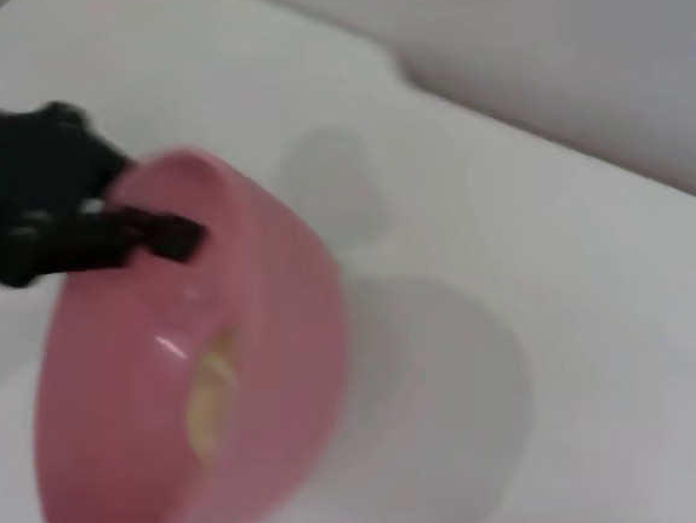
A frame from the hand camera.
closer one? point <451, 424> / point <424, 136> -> point <451, 424>
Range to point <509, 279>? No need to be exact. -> 41 cm
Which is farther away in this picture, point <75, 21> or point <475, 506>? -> point <75, 21>
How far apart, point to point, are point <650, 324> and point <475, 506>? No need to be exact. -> 13 cm
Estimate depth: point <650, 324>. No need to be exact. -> 37 cm
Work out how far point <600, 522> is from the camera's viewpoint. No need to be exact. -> 33 cm
